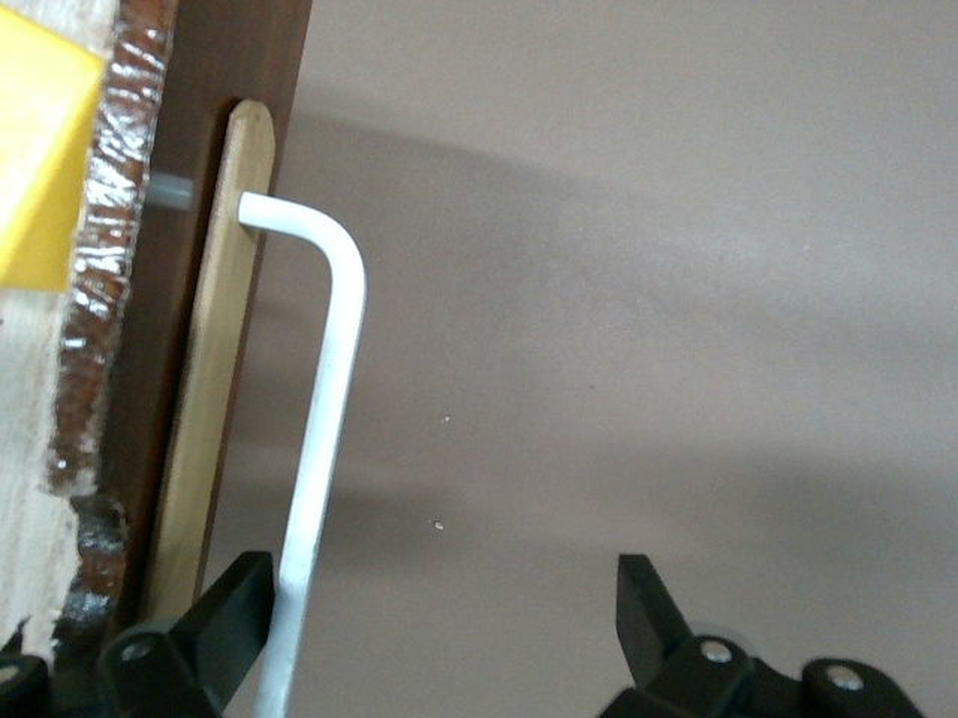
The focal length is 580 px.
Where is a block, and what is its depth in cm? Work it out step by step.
Location: (36, 165)
Edge pixels: (52, 32), (52, 292)
Apparent size = 292 − 32 = 260 px
Actual size ≈ 5.8 cm
Distance = focal length × actual size ÷ apparent size = 580 × 5.8 ÷ 260 = 12.9 cm
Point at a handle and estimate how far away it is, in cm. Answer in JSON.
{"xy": [322, 434], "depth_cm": 13.1}
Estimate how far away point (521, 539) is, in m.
0.30
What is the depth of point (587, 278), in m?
0.30
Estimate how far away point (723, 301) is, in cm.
30.3
